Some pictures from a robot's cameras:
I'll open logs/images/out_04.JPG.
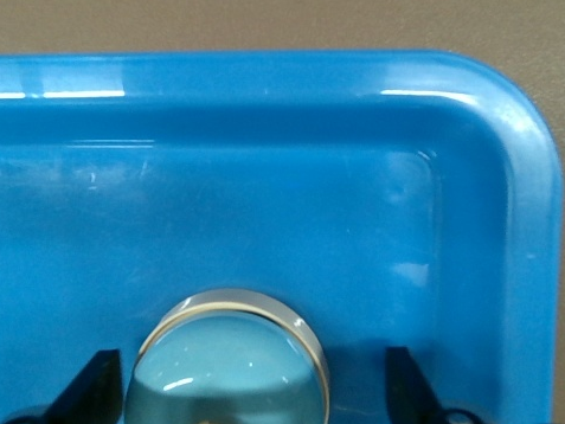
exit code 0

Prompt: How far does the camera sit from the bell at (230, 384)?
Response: 12.4 cm

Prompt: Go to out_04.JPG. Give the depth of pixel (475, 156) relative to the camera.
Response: 12.5 cm

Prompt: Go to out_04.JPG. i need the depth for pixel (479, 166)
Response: 12.5 cm

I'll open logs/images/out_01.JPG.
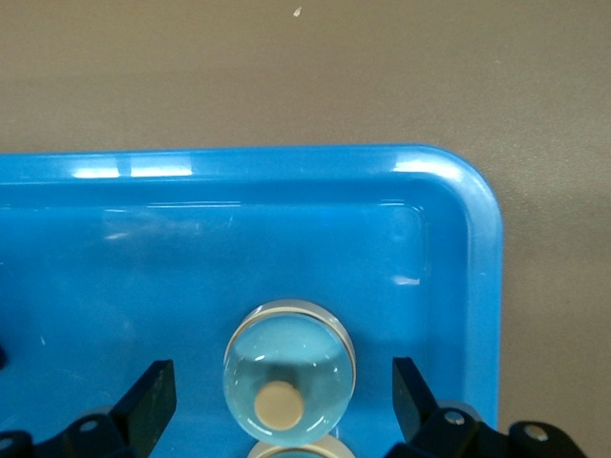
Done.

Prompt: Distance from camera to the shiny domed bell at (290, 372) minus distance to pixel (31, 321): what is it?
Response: -5.0 cm

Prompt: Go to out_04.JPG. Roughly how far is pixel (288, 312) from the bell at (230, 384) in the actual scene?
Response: 3.3 cm

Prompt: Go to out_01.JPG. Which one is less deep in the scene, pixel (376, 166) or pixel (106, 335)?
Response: Pixel (376, 166)

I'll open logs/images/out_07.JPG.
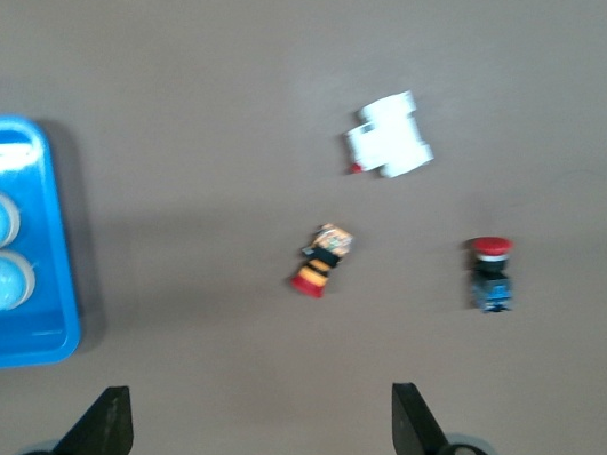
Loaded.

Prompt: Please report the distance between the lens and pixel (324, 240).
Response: 47.0 cm

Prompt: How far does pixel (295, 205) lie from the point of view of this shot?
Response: 48.8 cm

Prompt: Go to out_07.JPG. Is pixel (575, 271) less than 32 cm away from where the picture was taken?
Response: No

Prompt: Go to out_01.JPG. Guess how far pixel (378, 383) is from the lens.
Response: 18.6 cm

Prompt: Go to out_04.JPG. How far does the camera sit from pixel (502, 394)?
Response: 12.5 cm

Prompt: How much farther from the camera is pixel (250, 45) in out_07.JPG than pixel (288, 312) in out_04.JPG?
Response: 30.9 cm

